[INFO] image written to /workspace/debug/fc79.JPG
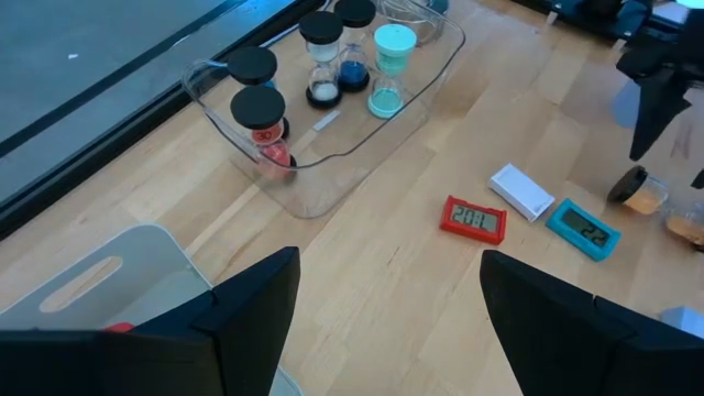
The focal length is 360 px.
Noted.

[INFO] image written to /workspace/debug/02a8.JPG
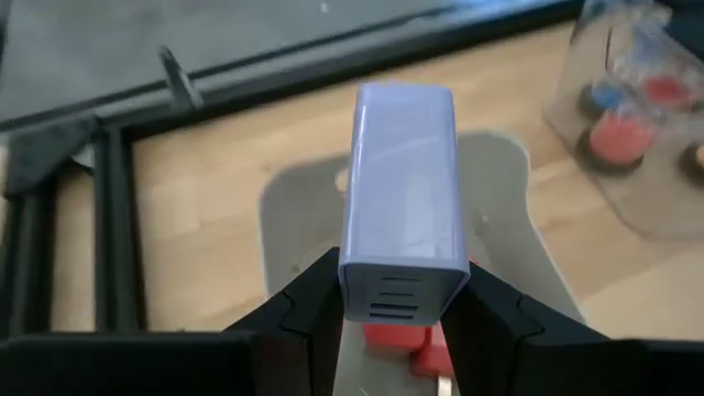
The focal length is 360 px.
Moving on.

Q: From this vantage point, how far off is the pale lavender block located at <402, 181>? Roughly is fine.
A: Around 8 cm
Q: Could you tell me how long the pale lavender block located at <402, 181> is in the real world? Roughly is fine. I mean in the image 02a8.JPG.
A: Around 7 cm
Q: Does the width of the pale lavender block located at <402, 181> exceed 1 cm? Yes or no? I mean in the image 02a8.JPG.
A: Yes
